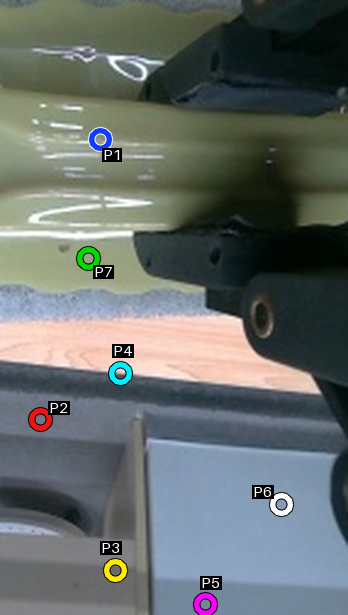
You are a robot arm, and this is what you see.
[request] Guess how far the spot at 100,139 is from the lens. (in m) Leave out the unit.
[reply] 0.08
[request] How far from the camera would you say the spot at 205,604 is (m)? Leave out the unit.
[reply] 1.25
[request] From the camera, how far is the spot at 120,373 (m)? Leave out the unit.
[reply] 0.44
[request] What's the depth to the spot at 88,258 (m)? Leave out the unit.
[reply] 0.10
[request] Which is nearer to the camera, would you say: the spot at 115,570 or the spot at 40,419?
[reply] spot at 115,570
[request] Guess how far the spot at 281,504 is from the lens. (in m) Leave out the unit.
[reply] 1.44
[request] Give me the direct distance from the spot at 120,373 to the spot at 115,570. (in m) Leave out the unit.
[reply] 0.98
